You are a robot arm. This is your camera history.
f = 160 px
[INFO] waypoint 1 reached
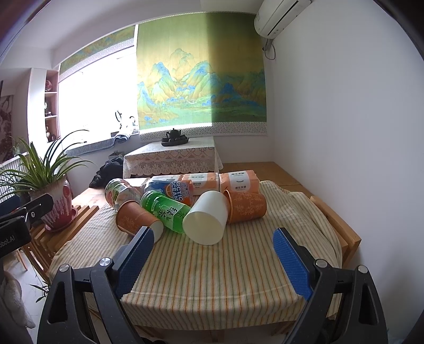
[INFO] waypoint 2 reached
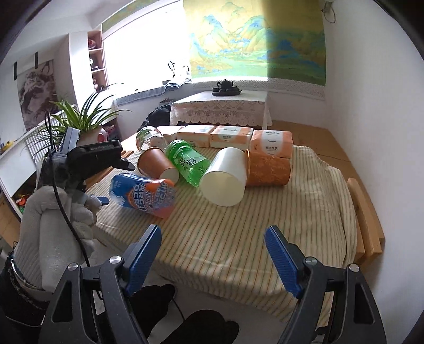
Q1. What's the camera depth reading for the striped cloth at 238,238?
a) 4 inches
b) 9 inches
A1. b

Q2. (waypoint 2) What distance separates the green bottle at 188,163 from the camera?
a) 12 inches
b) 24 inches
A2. a

